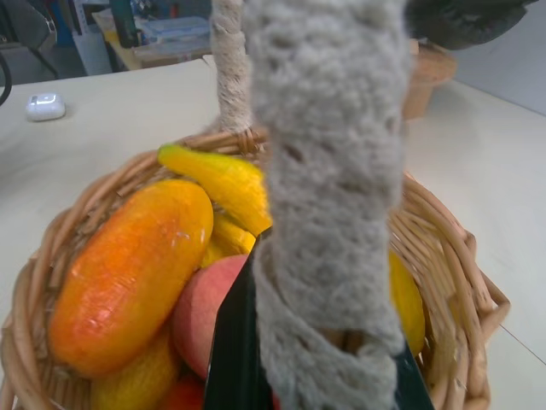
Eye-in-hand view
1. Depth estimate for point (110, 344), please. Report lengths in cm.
12.0 cm.
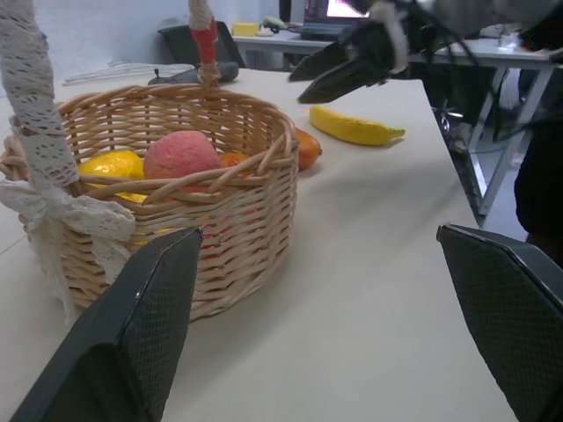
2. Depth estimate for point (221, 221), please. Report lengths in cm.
18.6 cm.
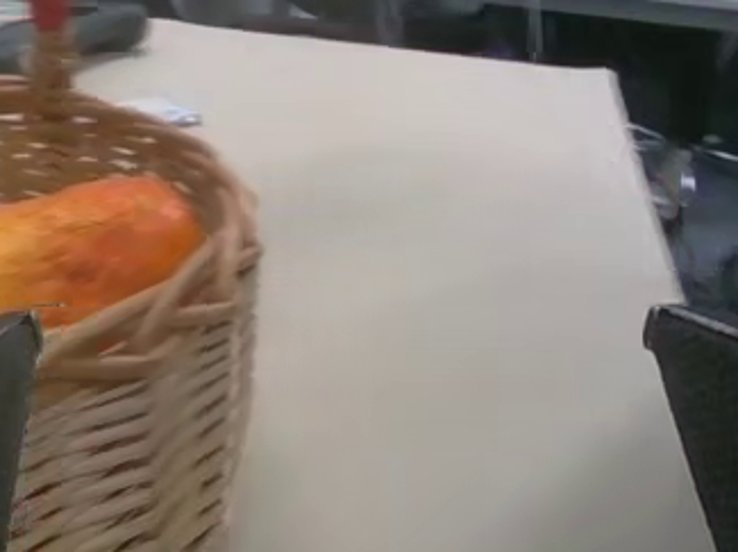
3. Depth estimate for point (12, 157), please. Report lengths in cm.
33.3 cm.
